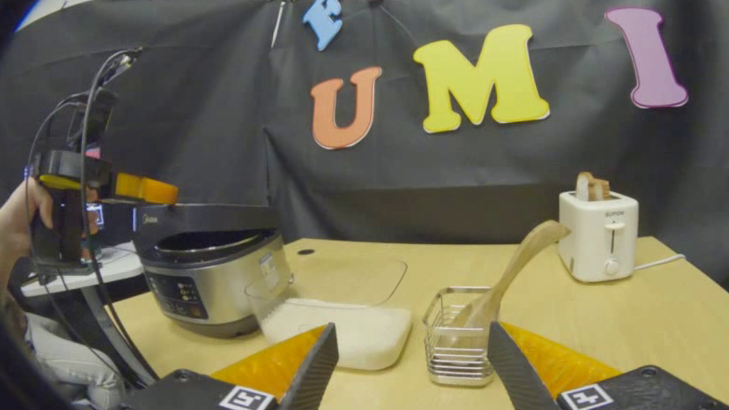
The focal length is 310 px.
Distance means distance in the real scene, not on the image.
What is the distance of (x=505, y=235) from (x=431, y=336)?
21.86 inches

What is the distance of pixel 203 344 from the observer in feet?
1.336

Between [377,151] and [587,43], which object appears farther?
[377,151]

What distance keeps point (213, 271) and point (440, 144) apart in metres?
0.663

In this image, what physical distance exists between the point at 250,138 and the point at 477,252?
3.614 ft

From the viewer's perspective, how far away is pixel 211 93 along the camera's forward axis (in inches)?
46.64

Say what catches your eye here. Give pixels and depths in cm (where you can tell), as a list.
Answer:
- white toaster (598, 231): 40.9 cm
- wooden table (653, 338)
- wire chopstick holder (457, 338)
- cooker (210, 268): 39.4 cm
- wooden spoon (513, 264)

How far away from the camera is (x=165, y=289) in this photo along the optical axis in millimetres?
393

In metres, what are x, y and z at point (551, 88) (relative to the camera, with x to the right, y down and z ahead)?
(0.430, -0.322, 0.583)

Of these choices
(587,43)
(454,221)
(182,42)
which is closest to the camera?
(587,43)

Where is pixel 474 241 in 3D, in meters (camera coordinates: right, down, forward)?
(0.300, 0.113, 0.803)

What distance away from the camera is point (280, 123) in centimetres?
125.1

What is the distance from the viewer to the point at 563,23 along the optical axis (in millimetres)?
515

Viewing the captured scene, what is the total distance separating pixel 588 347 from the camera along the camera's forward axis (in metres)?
0.267

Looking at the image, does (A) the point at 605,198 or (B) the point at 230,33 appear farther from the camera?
(B) the point at 230,33

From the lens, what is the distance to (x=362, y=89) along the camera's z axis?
987 mm

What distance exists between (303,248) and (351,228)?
19.0 cm

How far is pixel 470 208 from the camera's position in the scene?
2.574 feet
